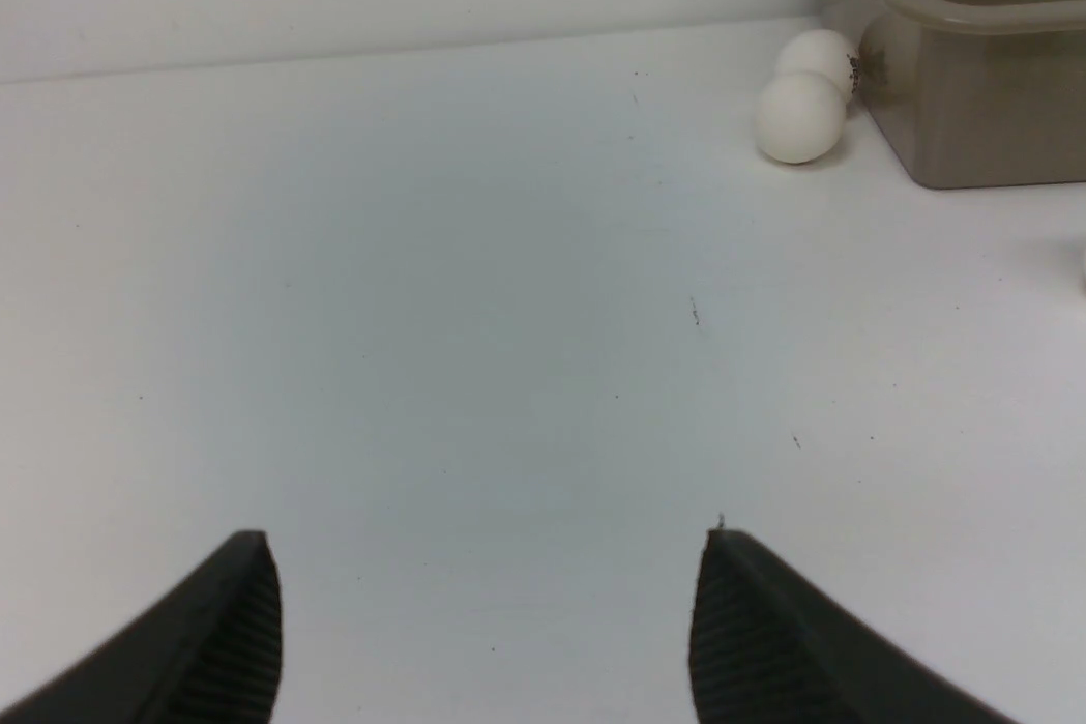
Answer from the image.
1. What's the camera depth reading for the plain ball at (801, 109)? Answer in a sentence.
It's roughly 40.7 centimeters from the lens.
2. To pick up the plain ball at (801, 109), how wide is it across? Tell me briefly.
Around 3.8 centimeters across.
